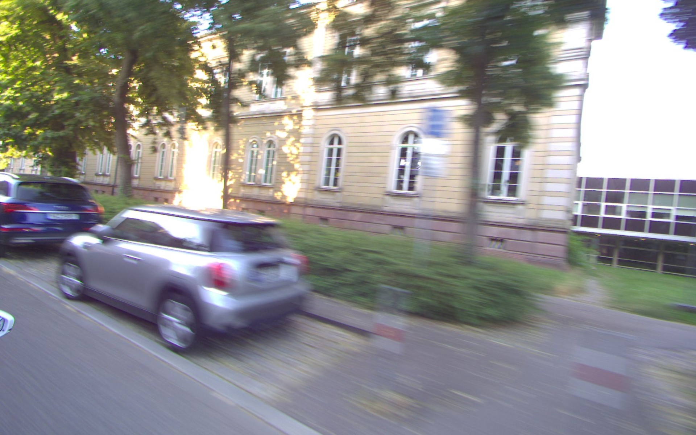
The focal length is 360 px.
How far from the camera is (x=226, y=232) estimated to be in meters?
3.90

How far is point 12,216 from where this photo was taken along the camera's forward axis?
266 inches

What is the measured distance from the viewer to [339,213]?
2175cm

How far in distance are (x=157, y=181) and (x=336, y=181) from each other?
19.7 meters

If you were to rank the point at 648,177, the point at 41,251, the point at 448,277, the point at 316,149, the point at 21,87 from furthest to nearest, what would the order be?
the point at 648,177, the point at 316,149, the point at 21,87, the point at 41,251, the point at 448,277

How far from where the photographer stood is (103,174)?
132 ft

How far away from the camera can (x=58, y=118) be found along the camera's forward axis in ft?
48.4

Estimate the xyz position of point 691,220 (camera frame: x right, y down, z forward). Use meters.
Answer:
(30.22, -0.58, 31.65)

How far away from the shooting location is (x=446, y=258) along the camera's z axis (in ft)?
19.3

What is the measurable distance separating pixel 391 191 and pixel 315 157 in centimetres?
601

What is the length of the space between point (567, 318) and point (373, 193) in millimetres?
15116

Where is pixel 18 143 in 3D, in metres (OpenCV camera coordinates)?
(-13.83, -3.39, 14.96)

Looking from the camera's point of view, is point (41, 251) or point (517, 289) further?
point (41, 251)

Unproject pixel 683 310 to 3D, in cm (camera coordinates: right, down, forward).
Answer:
(715, 172, 767)

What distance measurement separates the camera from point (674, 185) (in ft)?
105

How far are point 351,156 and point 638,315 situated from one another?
16.4 metres

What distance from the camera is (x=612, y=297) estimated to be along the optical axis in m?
9.60

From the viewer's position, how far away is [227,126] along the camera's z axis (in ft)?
30.6

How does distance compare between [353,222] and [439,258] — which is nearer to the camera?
[439,258]

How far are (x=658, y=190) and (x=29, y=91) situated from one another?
148ft

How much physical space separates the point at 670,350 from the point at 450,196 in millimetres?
13566

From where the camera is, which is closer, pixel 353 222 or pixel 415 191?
pixel 415 191

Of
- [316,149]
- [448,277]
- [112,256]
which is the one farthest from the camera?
[316,149]
